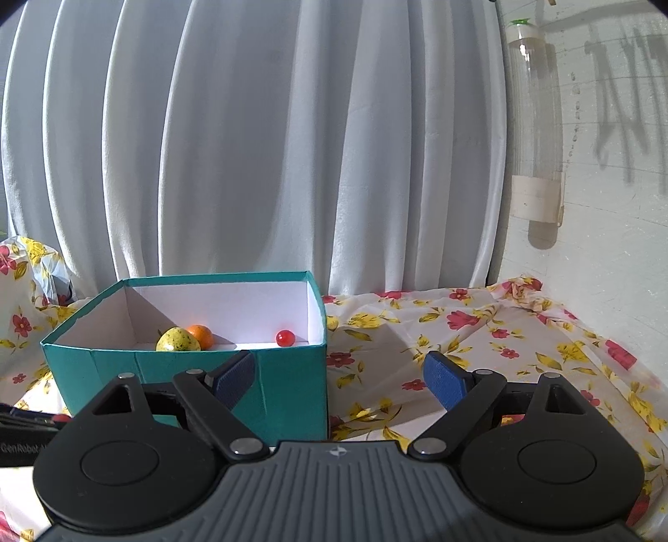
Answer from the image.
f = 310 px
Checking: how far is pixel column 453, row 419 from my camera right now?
6.5 cm
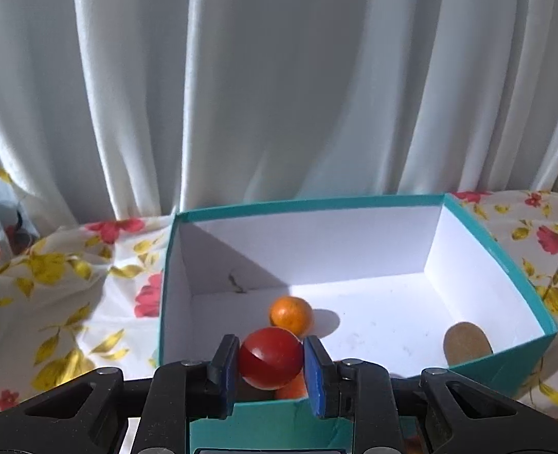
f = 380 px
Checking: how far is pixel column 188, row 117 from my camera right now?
43.5 cm
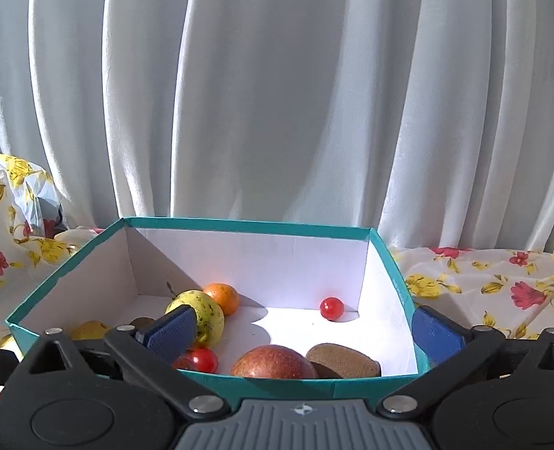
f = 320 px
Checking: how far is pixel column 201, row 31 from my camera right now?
38.3 cm
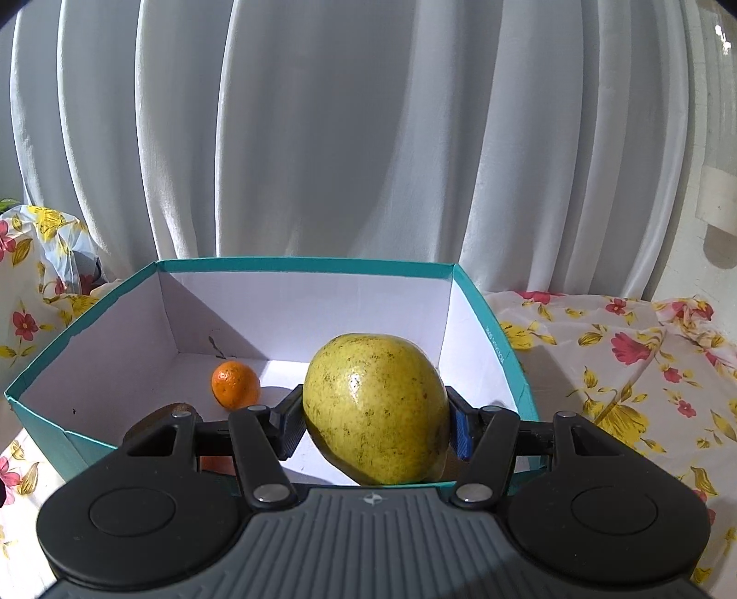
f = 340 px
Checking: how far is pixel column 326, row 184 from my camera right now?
41.4 cm
